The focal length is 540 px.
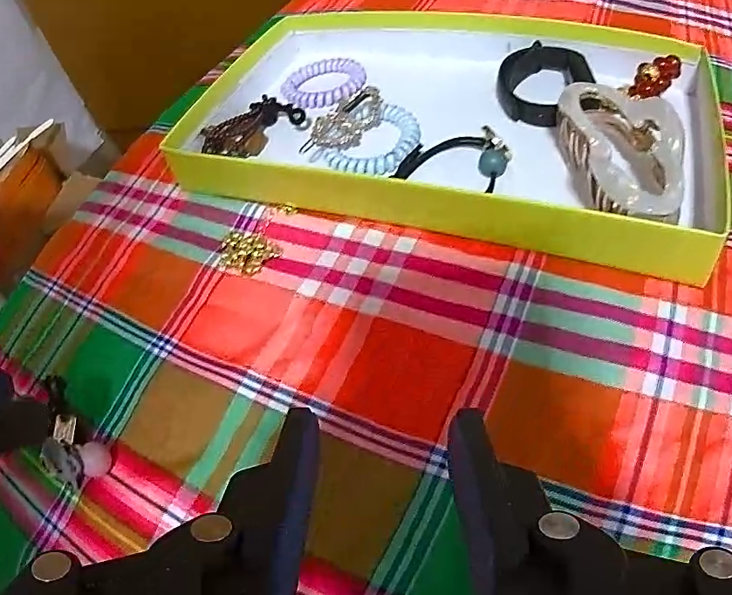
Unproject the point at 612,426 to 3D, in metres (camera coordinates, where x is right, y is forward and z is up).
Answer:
(0.087, 0.172, -0.046)

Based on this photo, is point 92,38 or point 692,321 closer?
point 692,321

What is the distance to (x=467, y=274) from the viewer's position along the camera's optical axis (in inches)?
8.78

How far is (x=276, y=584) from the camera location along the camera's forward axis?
0.234 ft

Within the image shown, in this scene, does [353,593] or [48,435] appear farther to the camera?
[48,435]

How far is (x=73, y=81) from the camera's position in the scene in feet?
3.43

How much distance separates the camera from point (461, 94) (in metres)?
0.29

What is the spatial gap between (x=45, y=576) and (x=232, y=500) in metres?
0.04

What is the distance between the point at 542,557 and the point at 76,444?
203 mm

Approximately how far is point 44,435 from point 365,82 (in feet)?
0.88

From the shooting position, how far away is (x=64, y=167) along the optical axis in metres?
0.88

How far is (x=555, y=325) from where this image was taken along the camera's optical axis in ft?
0.66

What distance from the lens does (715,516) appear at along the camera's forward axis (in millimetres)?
143

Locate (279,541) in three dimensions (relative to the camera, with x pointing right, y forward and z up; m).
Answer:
(-0.014, 0.079, -0.039)

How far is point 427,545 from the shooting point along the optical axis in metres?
0.16

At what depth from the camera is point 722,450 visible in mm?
155

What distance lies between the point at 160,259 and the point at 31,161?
2.423ft

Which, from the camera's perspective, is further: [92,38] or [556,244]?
[92,38]

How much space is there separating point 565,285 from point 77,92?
4.135 feet

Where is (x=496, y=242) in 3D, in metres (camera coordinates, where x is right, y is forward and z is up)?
(0.057, 0.227, 0.024)

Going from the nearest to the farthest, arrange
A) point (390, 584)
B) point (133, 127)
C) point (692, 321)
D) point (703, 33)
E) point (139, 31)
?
point (390, 584) → point (692, 321) → point (703, 33) → point (139, 31) → point (133, 127)

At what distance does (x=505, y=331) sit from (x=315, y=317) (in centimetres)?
8.0

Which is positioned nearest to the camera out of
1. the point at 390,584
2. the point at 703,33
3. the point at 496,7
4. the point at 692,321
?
the point at 390,584
